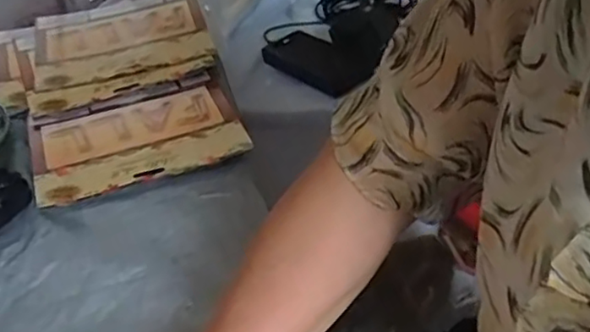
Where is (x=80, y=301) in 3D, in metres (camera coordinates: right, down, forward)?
(-0.162, 0.102, 0.474)

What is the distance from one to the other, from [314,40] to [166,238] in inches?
18.18

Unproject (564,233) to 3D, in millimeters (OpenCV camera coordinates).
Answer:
(119, 30, 279)

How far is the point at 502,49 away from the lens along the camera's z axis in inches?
12.31

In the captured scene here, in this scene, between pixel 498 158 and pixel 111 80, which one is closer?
pixel 498 158

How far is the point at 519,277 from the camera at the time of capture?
1.023 ft

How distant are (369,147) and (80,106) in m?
0.368

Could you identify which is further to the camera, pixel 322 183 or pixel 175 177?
pixel 175 177

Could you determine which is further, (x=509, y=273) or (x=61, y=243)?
(x=61, y=243)

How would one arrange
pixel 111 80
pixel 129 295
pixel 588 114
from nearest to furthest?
pixel 588 114 < pixel 129 295 < pixel 111 80

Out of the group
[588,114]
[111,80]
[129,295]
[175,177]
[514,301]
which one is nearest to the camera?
[588,114]

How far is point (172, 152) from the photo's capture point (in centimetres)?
58.6

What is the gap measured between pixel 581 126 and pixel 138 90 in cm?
49.6

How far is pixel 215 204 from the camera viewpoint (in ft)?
1.797

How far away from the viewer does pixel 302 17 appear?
3.281 ft

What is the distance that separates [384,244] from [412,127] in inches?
3.36

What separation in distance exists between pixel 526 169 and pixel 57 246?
0.372m

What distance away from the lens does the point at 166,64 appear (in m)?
0.688

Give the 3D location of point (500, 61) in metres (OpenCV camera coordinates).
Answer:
(0.103, -0.052, 0.316)

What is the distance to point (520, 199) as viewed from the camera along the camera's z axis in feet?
1.038

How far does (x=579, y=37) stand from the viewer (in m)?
0.283

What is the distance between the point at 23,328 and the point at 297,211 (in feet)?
0.751

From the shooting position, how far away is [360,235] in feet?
1.299
